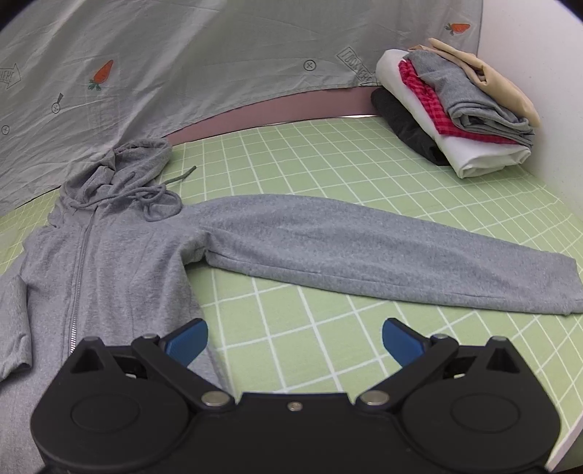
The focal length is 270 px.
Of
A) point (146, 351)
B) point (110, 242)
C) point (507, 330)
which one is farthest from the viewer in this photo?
point (110, 242)

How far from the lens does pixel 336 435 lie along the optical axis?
45 mm

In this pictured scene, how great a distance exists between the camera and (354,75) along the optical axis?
1.699 ft

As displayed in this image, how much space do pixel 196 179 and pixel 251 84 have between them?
0.866ft

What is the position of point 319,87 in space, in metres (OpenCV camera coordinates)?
(0.048, -0.367, 0.521)

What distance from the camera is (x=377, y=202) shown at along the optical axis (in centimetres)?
33.3

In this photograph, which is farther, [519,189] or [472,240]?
[519,189]

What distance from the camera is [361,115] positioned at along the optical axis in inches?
22.67

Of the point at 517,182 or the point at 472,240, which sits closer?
the point at 472,240

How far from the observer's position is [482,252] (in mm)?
267

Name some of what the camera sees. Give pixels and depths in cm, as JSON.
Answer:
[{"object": "mat", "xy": [327, 156], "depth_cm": 42.3}]

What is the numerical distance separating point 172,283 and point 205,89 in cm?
44.3

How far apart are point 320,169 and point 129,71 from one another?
16.56 inches

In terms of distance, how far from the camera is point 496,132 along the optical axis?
13.10 inches

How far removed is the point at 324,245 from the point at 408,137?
32.8cm

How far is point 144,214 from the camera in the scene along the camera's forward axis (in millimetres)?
306

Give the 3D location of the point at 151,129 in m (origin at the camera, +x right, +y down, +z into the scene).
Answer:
(-0.303, -0.255, 0.460)

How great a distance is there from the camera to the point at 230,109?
49.7cm
